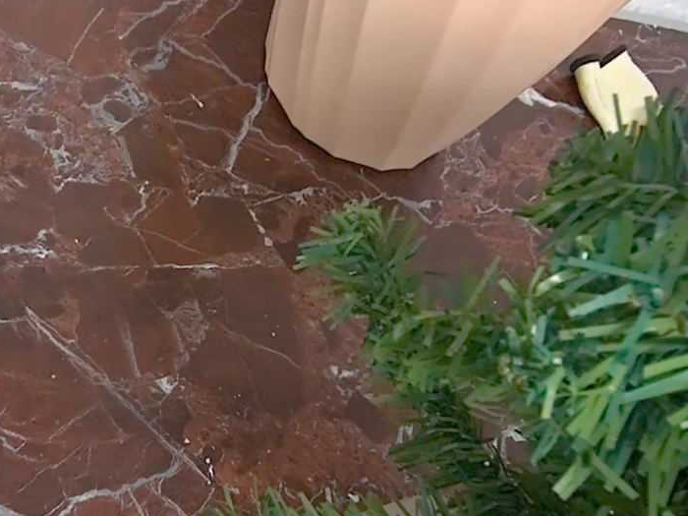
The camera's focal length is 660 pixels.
**I want to know how far pixel (x=75, y=222) is from the camera. No need to be exact.**
39 centimeters

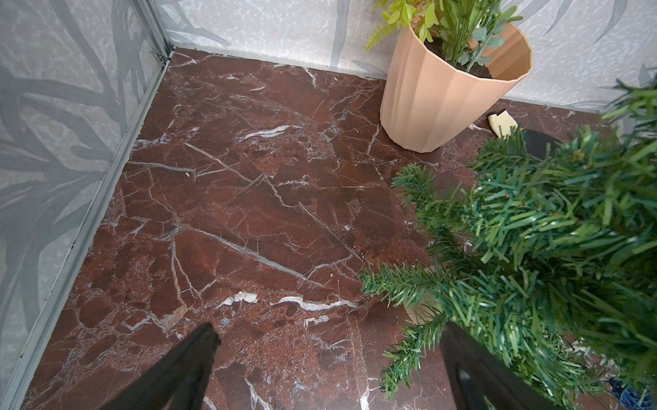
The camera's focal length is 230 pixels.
**I want to know how far pixel (x=230, y=322) is from the camera. No need to be exact.**
31 centimeters

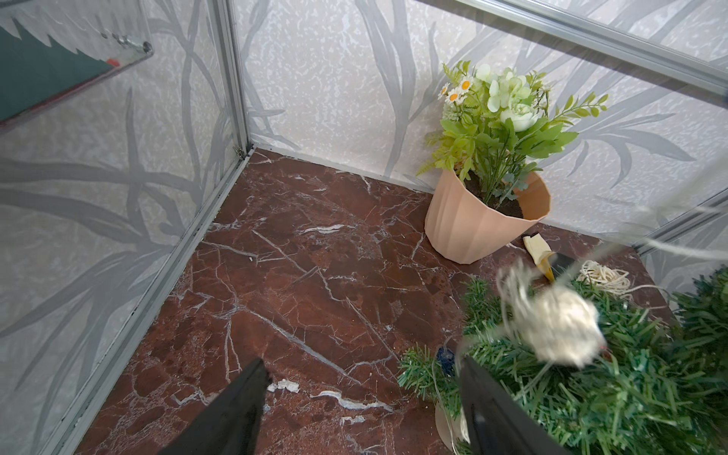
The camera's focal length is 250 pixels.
**I want to know how far pixel (x=302, y=268) is from the camera. No need to be exact.**
49 centimeters

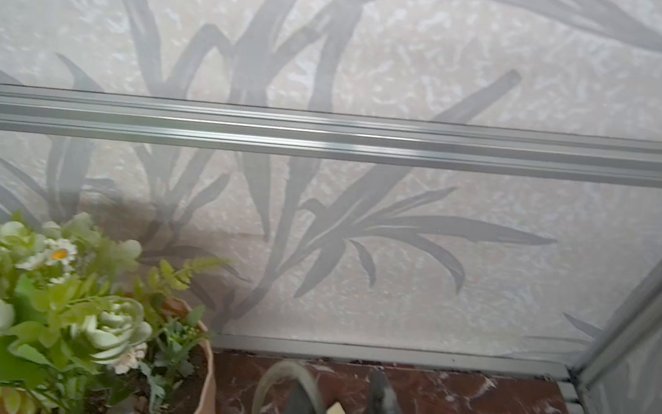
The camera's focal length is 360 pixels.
**I want to know how far pixel (x=346, y=181) is from the camera. No need to be exact.**
42 centimeters

